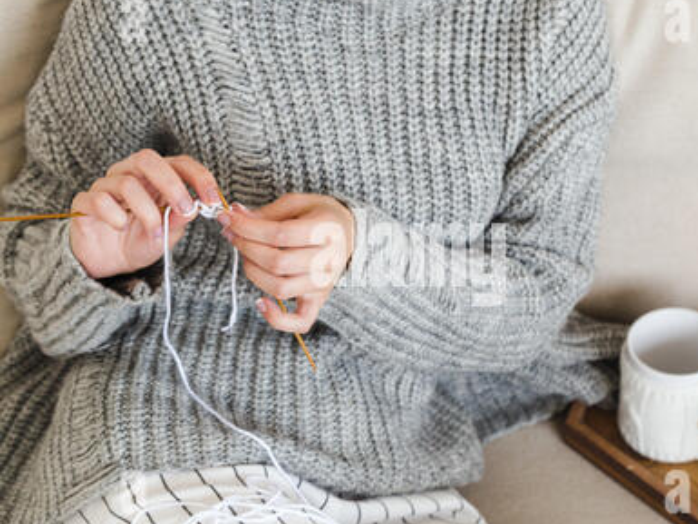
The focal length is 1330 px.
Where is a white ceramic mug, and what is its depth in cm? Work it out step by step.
Position in the image: (678, 388)
Edges: (662, 309), (693, 459)
Apparent size = sqrt((693 - 662)**2 + (459 - 309)**2) = 153 px
Real size ~ 11.9 cm
Distance from the camera = focal length * real size / apparent size = 1330 * 11.9 / 153 = 103.4 cm
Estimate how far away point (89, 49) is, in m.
0.94
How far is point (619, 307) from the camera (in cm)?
112.0
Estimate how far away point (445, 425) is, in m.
1.07
